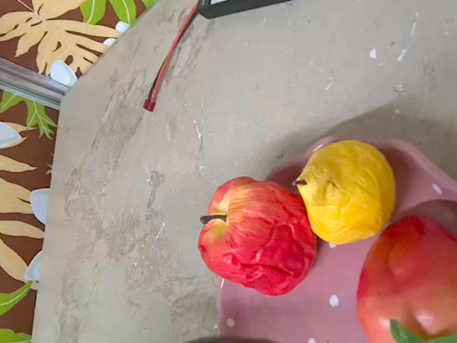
Tell me the width of the red apple @ (x=256, y=241) in the real world. Use centimetres.
7.2cm

I want to know how far the red apple @ (x=256, y=241) is from the camera. Use centimetres.
23.9cm

